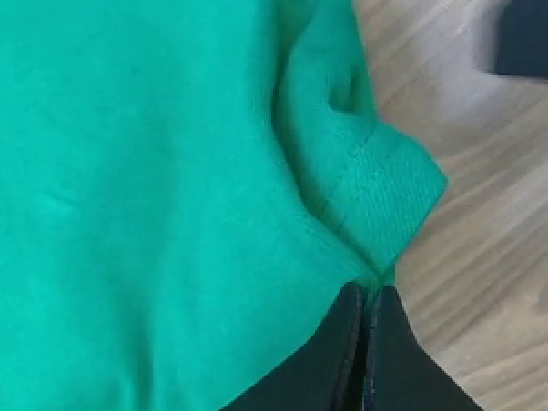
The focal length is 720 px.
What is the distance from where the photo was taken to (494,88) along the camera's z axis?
0.672 feet

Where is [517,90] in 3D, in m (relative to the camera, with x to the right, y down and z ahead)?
(0.072, -0.034, 0.202)

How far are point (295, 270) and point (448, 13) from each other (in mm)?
90

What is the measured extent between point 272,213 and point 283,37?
0.053 m

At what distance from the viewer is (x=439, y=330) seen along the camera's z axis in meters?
0.217

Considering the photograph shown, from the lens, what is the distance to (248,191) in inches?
8.75

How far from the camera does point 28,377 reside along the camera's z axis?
257 mm

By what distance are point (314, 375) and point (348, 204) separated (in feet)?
0.389

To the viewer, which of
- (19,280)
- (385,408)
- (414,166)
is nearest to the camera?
(385,408)

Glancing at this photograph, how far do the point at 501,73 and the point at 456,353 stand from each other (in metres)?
0.120

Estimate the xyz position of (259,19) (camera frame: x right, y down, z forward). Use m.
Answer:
(-0.004, -0.055, 0.215)

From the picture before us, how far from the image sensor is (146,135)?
0.238m

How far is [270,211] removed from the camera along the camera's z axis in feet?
0.719

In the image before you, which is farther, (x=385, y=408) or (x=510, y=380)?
(x=510, y=380)

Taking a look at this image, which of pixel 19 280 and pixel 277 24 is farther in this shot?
pixel 19 280

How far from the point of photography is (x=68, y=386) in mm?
252

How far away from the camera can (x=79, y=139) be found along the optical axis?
24.5 cm

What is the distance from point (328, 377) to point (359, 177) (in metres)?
0.120

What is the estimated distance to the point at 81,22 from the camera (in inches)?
9.49

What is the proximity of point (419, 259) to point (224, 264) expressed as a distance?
0.199 feet

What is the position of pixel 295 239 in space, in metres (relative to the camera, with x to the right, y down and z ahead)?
(0.007, 0.010, 0.217)

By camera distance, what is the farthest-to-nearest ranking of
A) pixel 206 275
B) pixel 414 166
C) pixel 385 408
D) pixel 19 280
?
pixel 19 280, pixel 206 275, pixel 414 166, pixel 385 408

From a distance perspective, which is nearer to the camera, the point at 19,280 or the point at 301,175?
the point at 301,175
